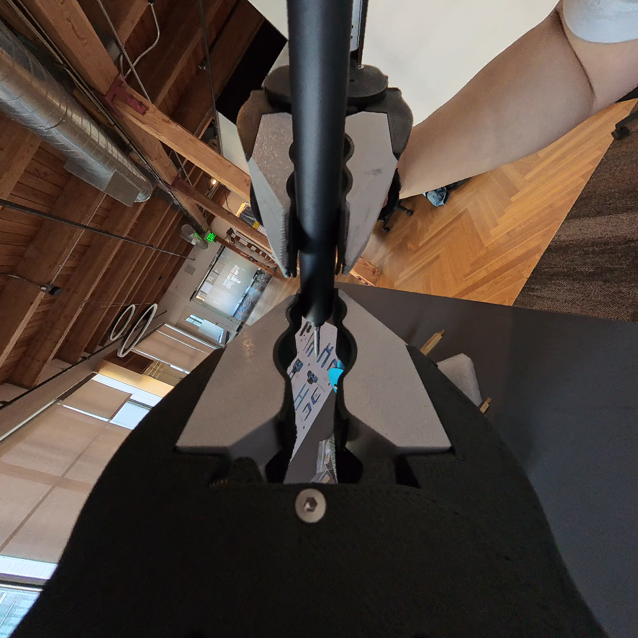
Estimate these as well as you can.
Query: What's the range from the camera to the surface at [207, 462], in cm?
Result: 6.1 cm
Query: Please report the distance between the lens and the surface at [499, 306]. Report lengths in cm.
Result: 25.9 cm
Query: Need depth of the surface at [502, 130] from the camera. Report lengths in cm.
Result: 24.1 cm
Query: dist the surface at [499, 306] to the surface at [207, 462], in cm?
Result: 28.5 cm
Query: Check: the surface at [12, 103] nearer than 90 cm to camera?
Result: no
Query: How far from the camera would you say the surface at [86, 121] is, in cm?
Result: 193.7 cm
